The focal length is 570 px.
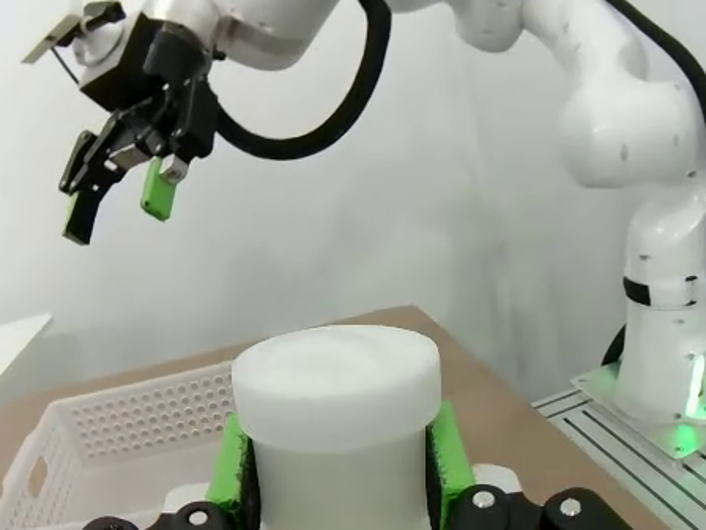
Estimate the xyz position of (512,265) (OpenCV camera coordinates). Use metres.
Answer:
(0.407, 0.001, 1.413)

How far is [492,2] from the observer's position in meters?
0.686

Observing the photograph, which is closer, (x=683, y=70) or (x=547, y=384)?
(x=683, y=70)

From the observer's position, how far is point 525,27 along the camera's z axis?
2.372 feet

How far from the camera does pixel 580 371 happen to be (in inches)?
59.49

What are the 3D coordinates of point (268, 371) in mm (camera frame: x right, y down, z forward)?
(-19, 25, 130)

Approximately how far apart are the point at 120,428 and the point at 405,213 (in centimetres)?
96.5

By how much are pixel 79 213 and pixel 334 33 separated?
1.016 meters

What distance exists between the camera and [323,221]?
1320mm

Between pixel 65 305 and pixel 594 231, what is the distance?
135.3 centimetres

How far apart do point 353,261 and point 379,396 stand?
1.230 meters

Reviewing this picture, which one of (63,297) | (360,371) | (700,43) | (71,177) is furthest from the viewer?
(700,43)

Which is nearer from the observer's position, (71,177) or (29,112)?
(71,177)

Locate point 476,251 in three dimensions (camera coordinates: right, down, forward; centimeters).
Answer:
(30.7, -3.4, 139.3)

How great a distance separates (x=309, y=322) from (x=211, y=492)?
49.41 inches

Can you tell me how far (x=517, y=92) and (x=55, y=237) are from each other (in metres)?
1.163

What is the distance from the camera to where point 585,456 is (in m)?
0.389

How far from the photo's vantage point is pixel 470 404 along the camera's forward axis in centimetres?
50.1

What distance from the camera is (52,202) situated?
3.925 feet

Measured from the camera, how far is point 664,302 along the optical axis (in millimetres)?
561

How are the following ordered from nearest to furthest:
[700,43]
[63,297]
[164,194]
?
[164,194] → [63,297] → [700,43]

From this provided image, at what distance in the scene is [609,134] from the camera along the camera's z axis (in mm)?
519
